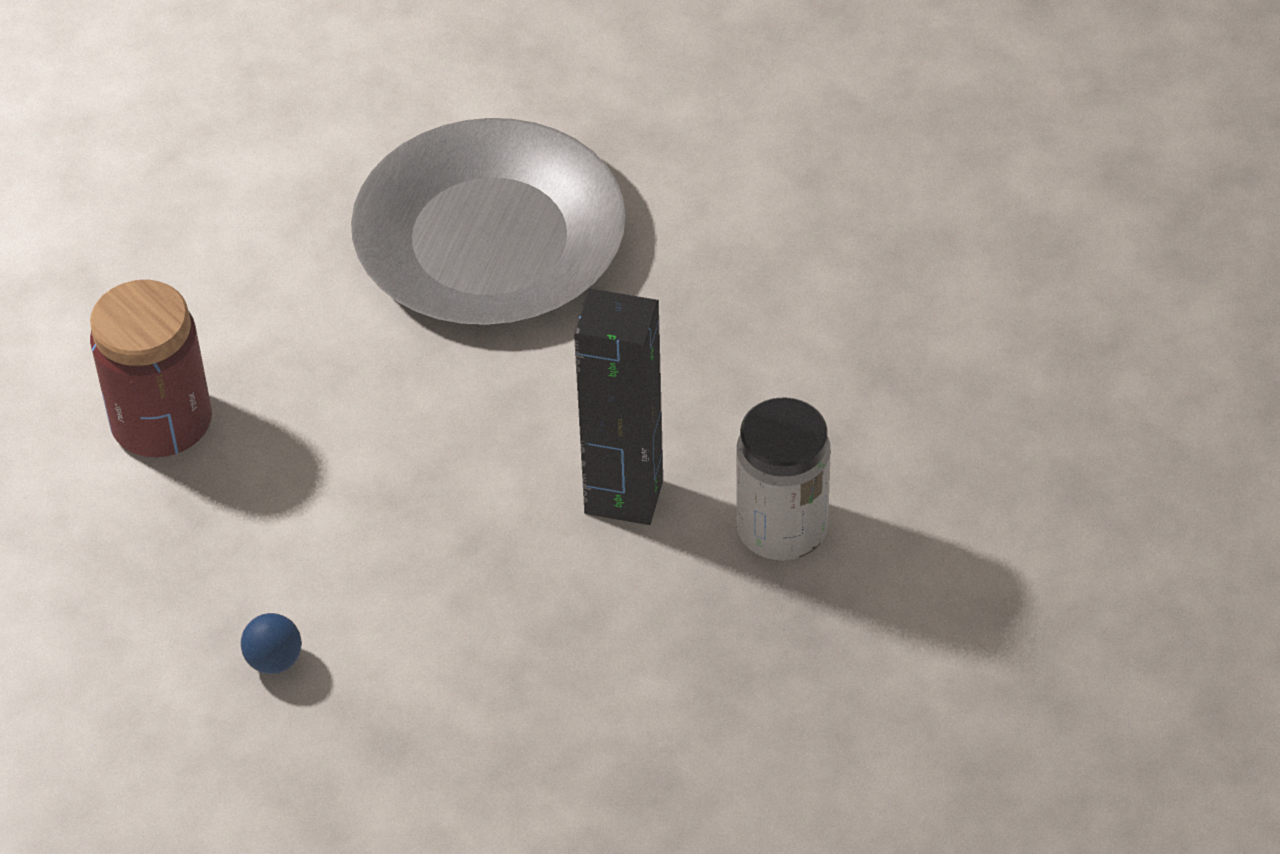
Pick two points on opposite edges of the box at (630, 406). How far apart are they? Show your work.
True size ~ 5.4 cm
Edge pixels: (578, 408), (661, 405)
Apparent size = sqrt((661 - 578)**2 + (408 - 405)**2) = 83 px
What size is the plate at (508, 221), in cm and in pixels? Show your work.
True size ~ 19.2 cm
Edge pixels: (351, 221), (624, 221)
Apparent size = 624 - 351 = 273 px
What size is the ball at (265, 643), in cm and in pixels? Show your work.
True size ~ 3.9 cm
Edge pixels: (240, 643), (301, 643)
Apparent size = 301 - 240 = 61 px
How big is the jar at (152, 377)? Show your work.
True size ~ 12.4 cm
Edge pixels: (130, 281), (170, 454)
Apparent size = sqrt((170 - 130)**2 + (454 - 281)**2) = 178 px
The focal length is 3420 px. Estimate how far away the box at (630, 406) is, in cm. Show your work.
Depth = focal length * true size / apparent size = 3420 * 5.4 / 83 = 222.5 cm
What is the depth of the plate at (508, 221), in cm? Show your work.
Depth = focal length * true size / apparent size = 3420 * 19.2 / 273 = 240.5 cm
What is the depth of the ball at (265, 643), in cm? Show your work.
Depth = focal length * true size / apparent size = 3420 * 3.9 / 61 = 218.7 cm
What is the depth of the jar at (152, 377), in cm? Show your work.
Depth = focal length * true size / apparent size = 3420 * 12.4 / 178 = 238.2 cm
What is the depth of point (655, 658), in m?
2.20
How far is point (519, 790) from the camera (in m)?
2.14
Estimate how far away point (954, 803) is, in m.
2.13
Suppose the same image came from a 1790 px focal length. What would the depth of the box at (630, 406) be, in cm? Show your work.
Depth = focal length * true size / apparent size = 1790 * 5.4 / 83 = 116.5 cm
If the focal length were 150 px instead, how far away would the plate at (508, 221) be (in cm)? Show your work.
Depth = focal length * true size / apparent size = 150 * 19.2 / 273 = 10.5 cm
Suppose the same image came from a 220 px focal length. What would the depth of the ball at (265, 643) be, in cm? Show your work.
Depth = focal length * true size / apparent size = 220 * 3.9 / 61 = 14.1 cm
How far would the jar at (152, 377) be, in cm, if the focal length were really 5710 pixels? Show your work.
Depth = focal length * true size / apparent size = 5710 * 12.4 / 178 = 397.8 cm
